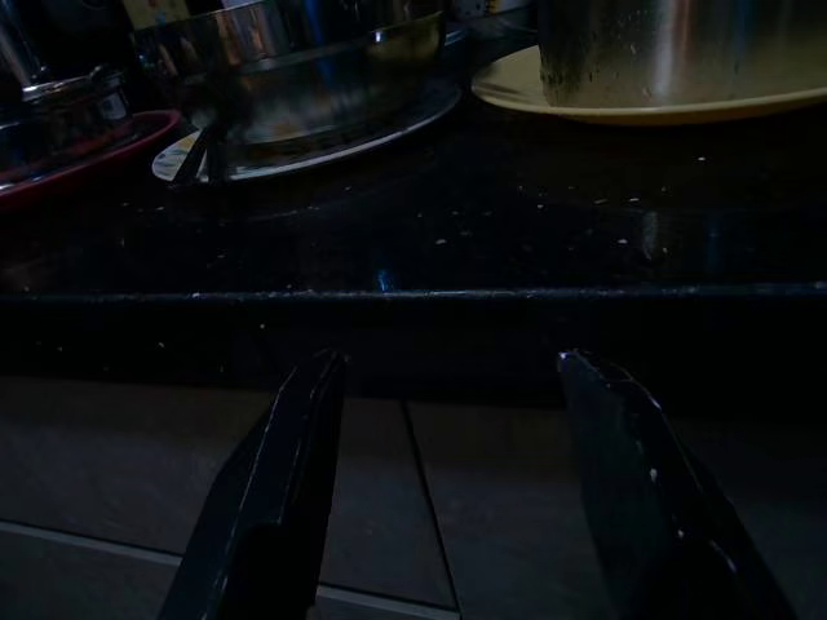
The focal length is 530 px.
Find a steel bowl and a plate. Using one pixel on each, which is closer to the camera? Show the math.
Steel bowl: at (305, 67), depth ≈ 25.1 cm
Plate: at (509, 83), depth ≈ 30.2 cm
Depths: 25.1 < 30.2
Closer: steel bowl
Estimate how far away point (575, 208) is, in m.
0.196
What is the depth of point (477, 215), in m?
0.207
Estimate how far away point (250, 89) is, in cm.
25.6
